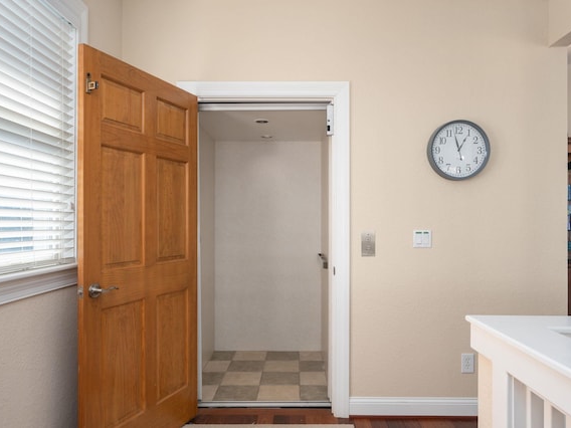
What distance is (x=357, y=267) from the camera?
8.83ft

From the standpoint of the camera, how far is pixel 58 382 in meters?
1.99

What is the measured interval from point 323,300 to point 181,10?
2.63m

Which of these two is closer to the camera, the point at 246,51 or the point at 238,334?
the point at 246,51

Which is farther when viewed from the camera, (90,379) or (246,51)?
(246,51)

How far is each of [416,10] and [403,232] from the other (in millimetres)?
1410

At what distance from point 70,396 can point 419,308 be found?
2.01 metres

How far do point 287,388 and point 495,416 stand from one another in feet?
6.81

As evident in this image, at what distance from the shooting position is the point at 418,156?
106 inches

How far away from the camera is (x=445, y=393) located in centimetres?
267

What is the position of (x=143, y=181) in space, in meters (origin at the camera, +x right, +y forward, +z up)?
(-0.75, 2.26, 0.17)

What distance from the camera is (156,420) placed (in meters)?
2.35

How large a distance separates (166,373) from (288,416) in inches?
33.3

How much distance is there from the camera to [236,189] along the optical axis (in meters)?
4.32

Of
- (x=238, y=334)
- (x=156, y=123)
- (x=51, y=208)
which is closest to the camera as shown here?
(x=51, y=208)

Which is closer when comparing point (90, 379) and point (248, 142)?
point (90, 379)

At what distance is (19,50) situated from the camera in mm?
1742

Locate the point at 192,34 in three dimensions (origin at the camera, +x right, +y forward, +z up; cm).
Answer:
(-59, 270, 114)

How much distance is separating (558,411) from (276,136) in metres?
3.29

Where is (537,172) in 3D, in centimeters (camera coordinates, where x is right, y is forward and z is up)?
(161, 268, 27)

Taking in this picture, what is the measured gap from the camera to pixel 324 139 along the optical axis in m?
3.95

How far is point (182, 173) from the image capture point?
259cm

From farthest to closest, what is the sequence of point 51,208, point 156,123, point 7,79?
point 156,123 > point 51,208 > point 7,79
